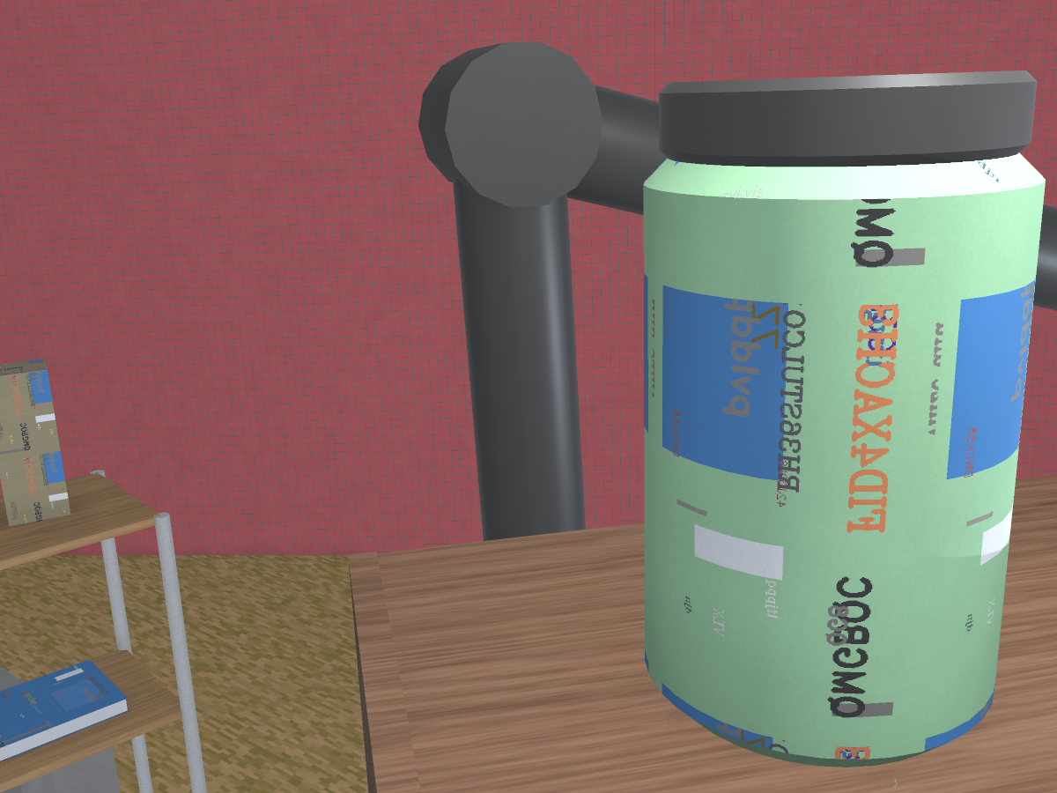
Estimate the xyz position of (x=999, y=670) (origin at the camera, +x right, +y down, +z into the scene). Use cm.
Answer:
(11.1, 6.4, 25.2)

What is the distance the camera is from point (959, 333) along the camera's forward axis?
0.621 feet

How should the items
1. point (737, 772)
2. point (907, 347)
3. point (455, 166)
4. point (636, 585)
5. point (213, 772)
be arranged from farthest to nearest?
point (213, 772) > point (455, 166) > point (636, 585) > point (737, 772) > point (907, 347)

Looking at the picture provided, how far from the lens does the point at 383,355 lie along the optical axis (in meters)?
3.662

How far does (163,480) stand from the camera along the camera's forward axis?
3851 millimetres

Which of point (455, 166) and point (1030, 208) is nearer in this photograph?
point (1030, 208)

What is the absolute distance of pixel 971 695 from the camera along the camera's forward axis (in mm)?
216

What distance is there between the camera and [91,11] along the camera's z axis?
3.411 m

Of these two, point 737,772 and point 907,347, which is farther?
point 737,772

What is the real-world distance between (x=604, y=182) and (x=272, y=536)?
3.613 metres

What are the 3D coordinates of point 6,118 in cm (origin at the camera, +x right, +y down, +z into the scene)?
(-171.9, -91.5, 352.6)

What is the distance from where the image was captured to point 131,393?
3766 mm

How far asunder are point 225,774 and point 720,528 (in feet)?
8.930

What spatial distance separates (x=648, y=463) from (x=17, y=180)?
3847 mm

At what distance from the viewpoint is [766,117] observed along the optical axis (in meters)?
0.186

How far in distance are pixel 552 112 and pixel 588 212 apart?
309.9 centimetres

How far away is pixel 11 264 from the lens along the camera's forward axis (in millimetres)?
3665

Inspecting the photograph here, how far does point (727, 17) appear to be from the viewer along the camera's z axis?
129.24 inches

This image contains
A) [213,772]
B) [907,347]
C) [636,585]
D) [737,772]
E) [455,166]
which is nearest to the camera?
[907,347]

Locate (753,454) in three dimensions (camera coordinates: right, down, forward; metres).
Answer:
(0.042, 0.011, 0.200)

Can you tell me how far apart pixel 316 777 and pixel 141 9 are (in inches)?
94.66

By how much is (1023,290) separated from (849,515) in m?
0.052
